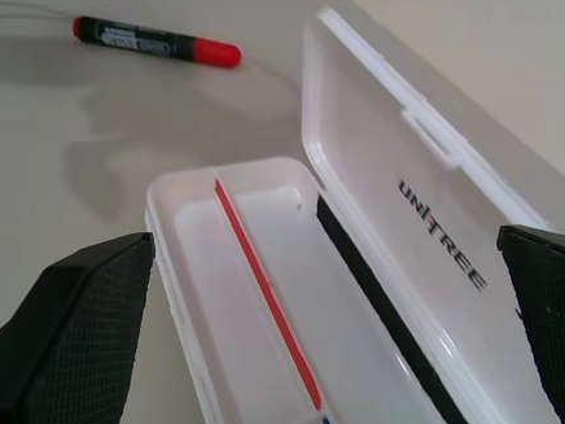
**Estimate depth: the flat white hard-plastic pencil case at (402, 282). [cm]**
23.5

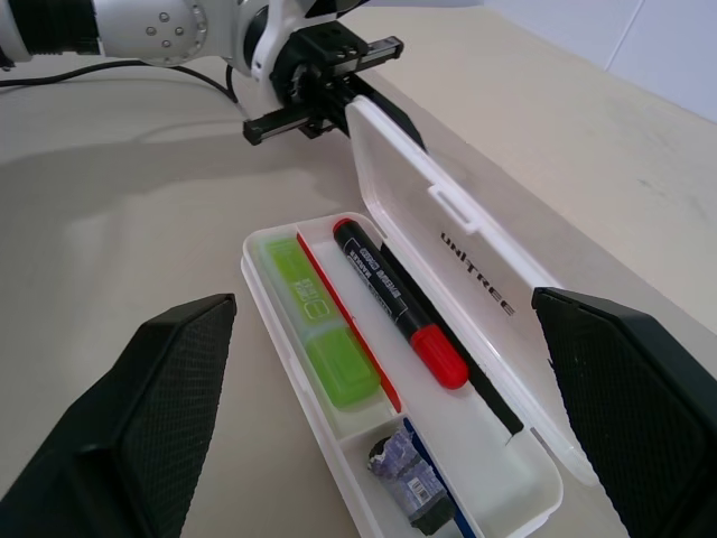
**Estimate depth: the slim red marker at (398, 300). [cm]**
24.9

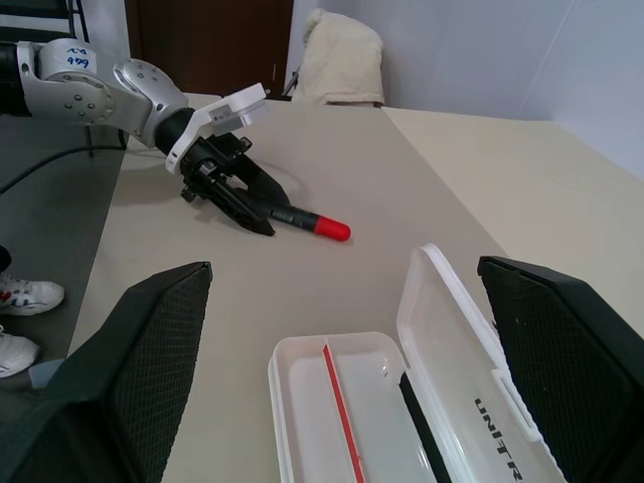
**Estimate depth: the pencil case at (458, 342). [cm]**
21.4

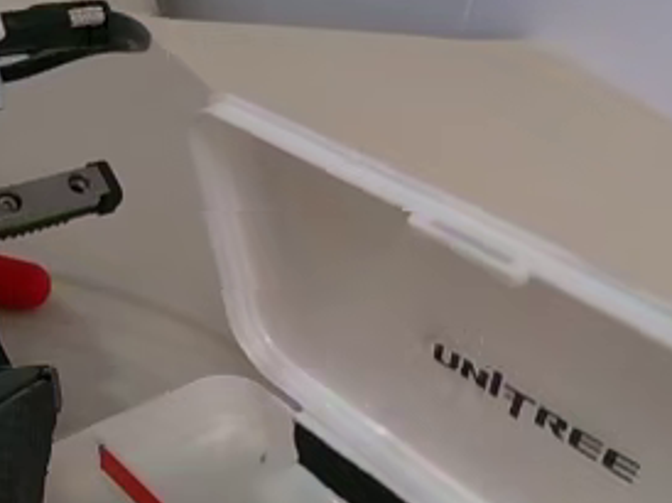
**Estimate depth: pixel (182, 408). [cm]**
31.7

